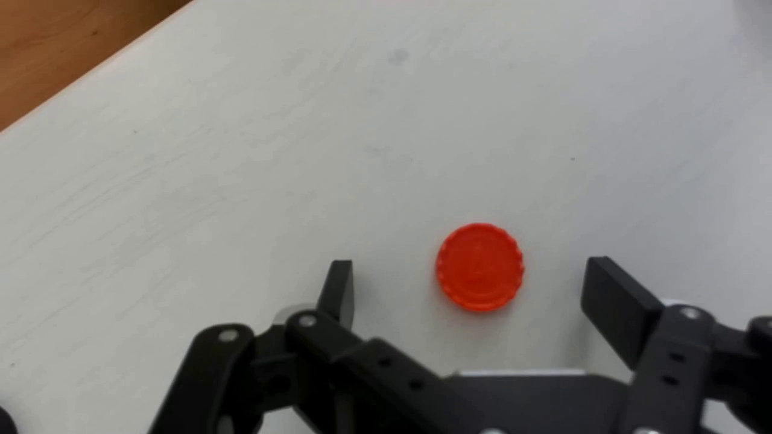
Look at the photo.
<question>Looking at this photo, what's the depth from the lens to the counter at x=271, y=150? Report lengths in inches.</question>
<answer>6.4</answer>
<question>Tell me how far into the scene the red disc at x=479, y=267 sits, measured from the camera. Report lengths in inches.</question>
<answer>6.4</answer>
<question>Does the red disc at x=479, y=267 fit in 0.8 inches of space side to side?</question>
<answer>No</answer>
